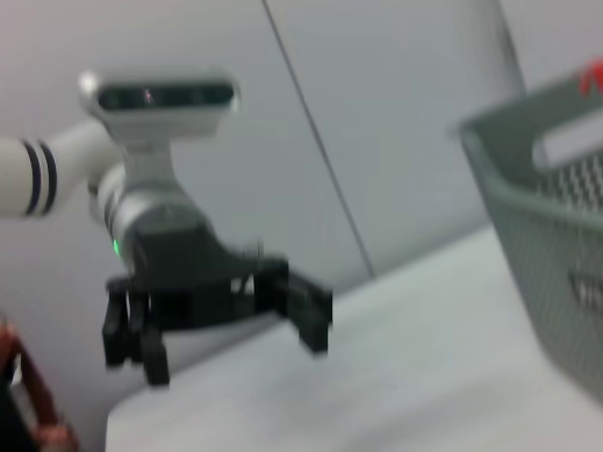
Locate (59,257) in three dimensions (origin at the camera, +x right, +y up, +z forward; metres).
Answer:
(-0.276, -0.036, 0.812)

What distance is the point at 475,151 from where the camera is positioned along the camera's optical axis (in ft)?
1.47

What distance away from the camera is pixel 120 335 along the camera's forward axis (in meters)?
0.43

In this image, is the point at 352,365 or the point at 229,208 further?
the point at 229,208

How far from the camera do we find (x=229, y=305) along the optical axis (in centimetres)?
44.9

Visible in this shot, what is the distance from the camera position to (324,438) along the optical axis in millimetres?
558

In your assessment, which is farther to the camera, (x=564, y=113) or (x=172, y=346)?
(x=172, y=346)

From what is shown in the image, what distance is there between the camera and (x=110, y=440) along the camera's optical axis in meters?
0.73

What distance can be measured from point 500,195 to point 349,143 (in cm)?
43.0

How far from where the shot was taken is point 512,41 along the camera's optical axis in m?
0.84

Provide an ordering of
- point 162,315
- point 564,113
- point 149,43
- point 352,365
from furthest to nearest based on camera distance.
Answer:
point 149,43 → point 352,365 → point 564,113 → point 162,315

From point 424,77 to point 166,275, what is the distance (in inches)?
20.62

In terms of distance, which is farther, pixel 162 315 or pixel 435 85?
pixel 435 85

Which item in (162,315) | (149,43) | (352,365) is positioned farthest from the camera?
(149,43)

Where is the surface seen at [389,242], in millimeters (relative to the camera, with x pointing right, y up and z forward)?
(111, -20, 879)

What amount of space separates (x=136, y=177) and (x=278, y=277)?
0.410 ft

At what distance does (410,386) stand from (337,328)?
0.19 meters

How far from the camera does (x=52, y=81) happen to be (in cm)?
77.9

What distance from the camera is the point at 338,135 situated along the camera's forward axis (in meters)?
0.85

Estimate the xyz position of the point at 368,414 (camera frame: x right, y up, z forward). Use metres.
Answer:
(0.054, -0.152, 0.565)

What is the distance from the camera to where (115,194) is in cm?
49.4

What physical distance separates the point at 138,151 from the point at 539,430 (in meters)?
0.33

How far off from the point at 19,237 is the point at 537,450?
0.60 meters
